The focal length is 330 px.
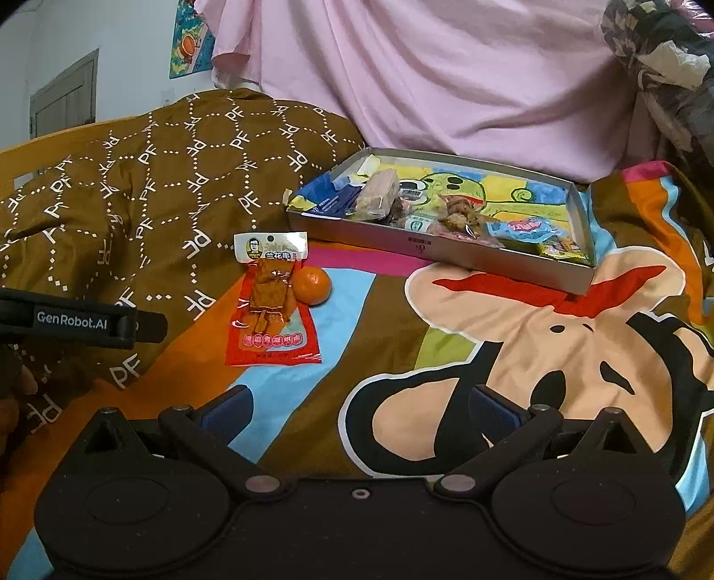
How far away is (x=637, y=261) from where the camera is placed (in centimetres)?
27.8

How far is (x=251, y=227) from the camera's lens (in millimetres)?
361

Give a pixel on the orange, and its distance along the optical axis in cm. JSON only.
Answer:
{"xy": [312, 285], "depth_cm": 30.3}

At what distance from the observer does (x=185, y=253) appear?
0.295 m

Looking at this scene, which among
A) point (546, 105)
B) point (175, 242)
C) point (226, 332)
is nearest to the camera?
point (226, 332)

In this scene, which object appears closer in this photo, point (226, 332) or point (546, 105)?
point (226, 332)

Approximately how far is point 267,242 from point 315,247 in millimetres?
55

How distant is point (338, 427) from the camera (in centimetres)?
19.1

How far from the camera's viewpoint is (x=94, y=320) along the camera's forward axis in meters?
0.116

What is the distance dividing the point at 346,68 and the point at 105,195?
46.6 centimetres

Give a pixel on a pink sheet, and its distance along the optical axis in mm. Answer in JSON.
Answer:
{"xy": [423, 80], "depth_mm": 502}

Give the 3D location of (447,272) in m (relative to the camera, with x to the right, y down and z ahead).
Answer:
(0.088, -0.035, 0.329)

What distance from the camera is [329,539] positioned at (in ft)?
0.142

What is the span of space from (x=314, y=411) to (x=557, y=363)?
194 millimetres

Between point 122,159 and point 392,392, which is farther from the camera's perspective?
point 122,159

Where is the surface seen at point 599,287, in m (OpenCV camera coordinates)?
(0.269, -0.023, 0.306)

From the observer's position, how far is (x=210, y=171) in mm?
403

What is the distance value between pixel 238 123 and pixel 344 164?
0.186 metres

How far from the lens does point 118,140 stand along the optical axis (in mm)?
380

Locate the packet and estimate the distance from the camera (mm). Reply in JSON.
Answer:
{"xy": [272, 308], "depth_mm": 301}
